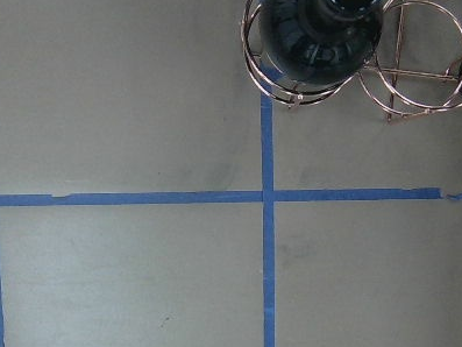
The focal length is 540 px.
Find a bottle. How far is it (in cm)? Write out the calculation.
Pixel: (313, 42)
Edges: (260, 21), (381, 21)
Span in pixels = 381 - 260 = 121 px
True span ≈ 6.7 cm
Depth = focal length × true span / span in pixels = 540 × 6.7 / 121 = 29.9 cm
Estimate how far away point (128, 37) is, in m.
0.461
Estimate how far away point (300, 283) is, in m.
0.490
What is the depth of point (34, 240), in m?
0.480
